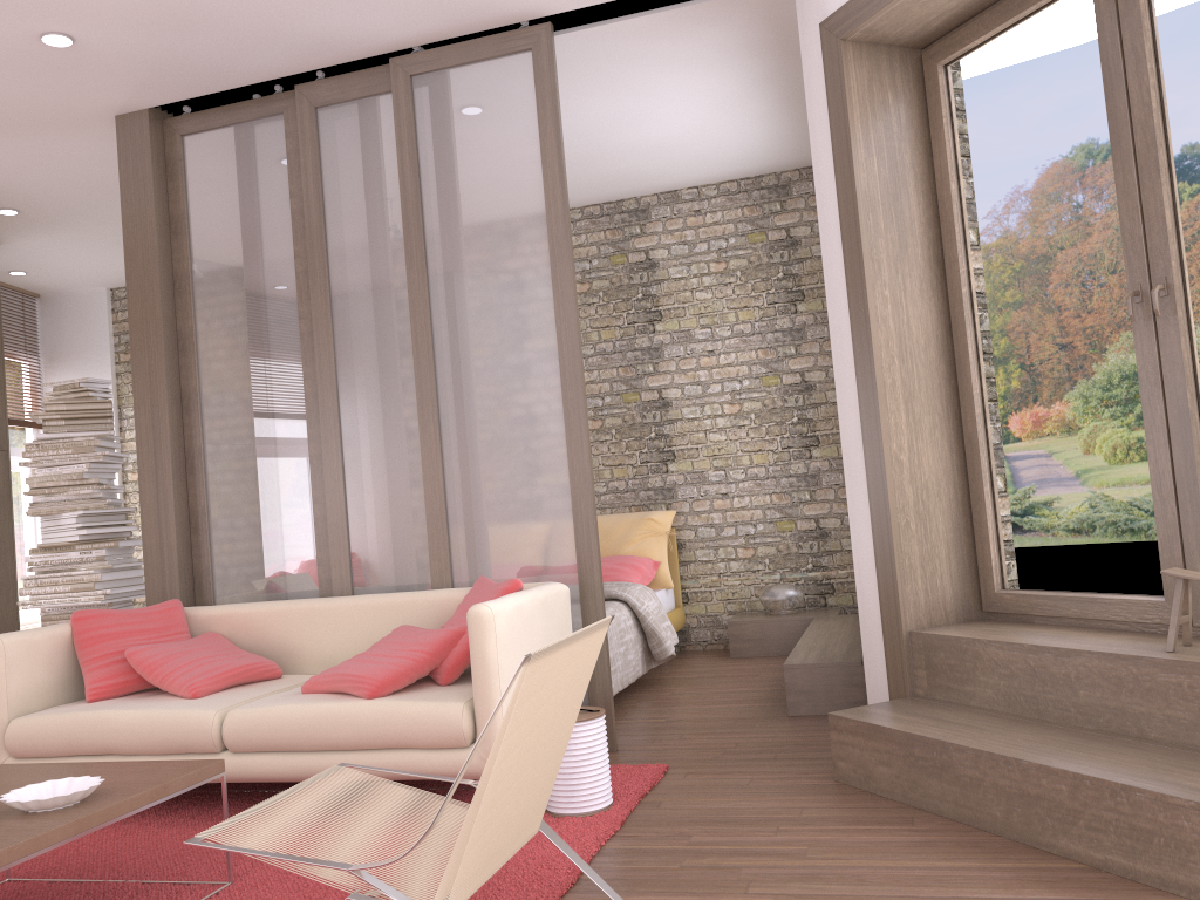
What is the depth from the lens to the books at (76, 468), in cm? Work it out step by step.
Opposite edges: (29, 470), (122, 466)
True size parallel to the image plane ≈ 54.5 cm
Size in pixels = √((122 − 29)² + (470 − 466)²) = 93 px
Focal length ≈ 1040 px
Distance from the camera = focal length × true size / size in pixels = 1040 × 54.5 / 93 = 609.5 cm
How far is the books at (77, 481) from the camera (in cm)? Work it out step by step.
Opposite edges: (27, 483), (117, 479)
True size parallel to the image plane ≈ 53.2 cm
Size in pixels = √((117 − 27)² + (483 − 479)²) = 90 px
Distance from the camera = focal length × true size / size in pixels = 1040 × 53.2 / 90 = 614.8 cm
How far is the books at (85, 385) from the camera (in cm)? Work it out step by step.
Opposite edges: (51, 384), (111, 384)
True size parallel to the image plane ≈ 35.1 cm
Size in pixels = 111 − 51 = 60 px
Distance from the camera = focal length × true size / size in pixels = 1040 × 35.1 / 60 = 608.4 cm
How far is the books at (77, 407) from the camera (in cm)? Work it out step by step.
Opposite edges: (43, 408), (113, 405)
True size parallel to the image plane ≈ 41.2 cm
Size in pixels = √((113 − 43)² + (408 − 405)²) = 70 px
Distance from the camera = focal length × true size / size in pixels = 1040 × 41.2 / 70 = 612.1 cm
